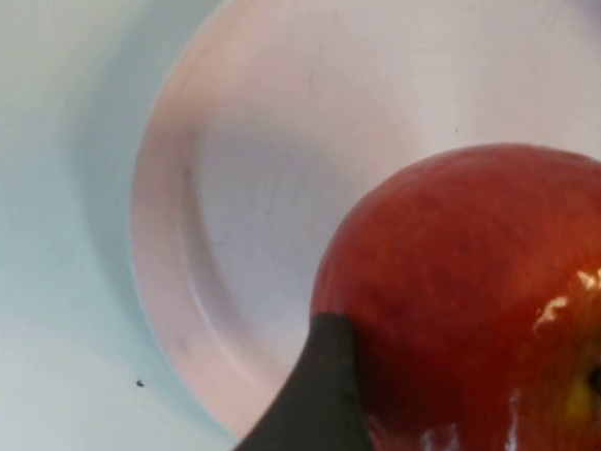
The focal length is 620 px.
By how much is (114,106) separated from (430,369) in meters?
0.14

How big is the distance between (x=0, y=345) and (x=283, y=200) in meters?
0.12

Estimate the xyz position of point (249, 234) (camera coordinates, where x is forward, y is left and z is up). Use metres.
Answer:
(0.209, 0.017, -0.003)

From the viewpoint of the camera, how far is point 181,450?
0.24m

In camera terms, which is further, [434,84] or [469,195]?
[434,84]

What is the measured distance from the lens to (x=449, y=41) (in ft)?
0.60

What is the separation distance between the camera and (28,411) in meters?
0.24

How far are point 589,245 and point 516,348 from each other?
0.066 feet

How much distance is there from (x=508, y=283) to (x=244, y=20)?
11.4cm

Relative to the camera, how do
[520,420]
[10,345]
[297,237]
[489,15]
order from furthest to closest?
1. [10,345]
2. [297,237]
3. [489,15]
4. [520,420]

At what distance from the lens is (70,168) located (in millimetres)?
209

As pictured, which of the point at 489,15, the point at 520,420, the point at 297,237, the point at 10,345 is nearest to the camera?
the point at 520,420

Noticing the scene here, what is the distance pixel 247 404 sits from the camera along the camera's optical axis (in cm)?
21.9

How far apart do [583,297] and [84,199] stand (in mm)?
166

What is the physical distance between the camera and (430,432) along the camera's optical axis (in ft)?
0.32

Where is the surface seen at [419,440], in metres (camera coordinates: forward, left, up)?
(0.100, -0.019, -0.034)

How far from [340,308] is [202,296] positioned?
0.11 m

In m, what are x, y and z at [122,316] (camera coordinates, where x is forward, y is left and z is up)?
(0.226, 0.064, -0.033)

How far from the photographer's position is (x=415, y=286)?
0.332 ft

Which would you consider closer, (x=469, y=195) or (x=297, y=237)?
(x=469, y=195)

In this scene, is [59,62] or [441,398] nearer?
[441,398]

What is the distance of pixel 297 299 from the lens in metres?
0.22

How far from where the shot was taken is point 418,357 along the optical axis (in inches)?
3.87
